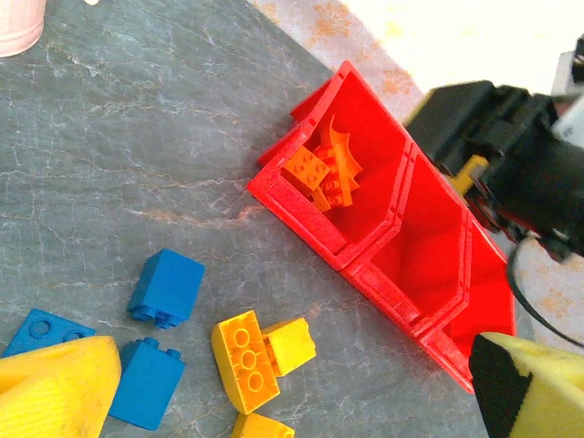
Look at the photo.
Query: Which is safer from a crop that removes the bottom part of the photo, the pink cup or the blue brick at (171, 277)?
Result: the pink cup
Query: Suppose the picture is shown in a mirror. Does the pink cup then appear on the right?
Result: yes
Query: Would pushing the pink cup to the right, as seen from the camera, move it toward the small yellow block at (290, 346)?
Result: yes
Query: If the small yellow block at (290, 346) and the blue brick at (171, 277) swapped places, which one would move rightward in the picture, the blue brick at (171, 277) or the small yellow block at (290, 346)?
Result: the blue brick
